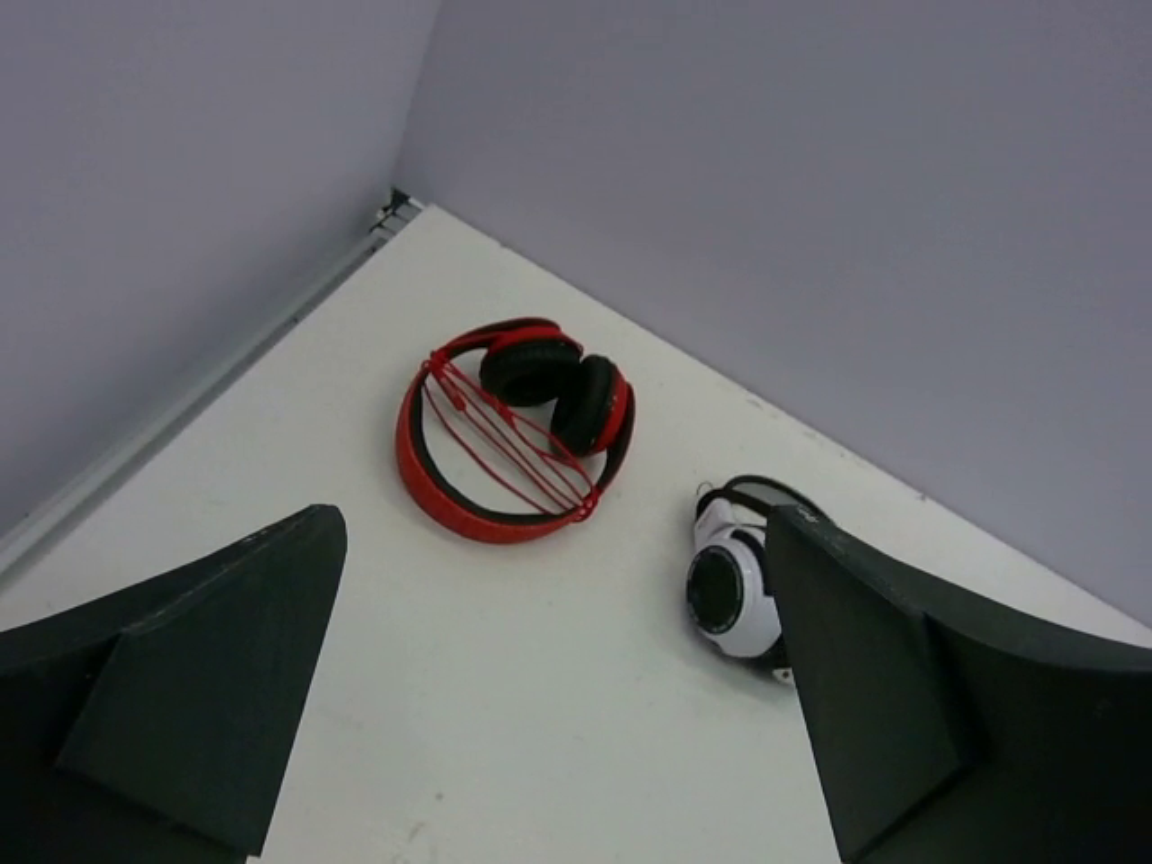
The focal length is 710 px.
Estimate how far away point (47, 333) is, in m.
0.37
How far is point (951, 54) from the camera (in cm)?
54.3
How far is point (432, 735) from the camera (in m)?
0.43
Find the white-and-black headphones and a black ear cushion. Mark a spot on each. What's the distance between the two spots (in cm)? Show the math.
White-and-black headphones: pixel (729, 598), depth ≈ 50.3 cm
Black ear cushion: pixel (530, 373), depth ≈ 56.7 cm
Gap across the image ≈ 22.3 cm
Depth gap = 56.7 − 50.3 = 6.4 cm
Distance = √(gap across the image² + depth gap²) = √(22.3² + 6.4²) = 23.2 cm
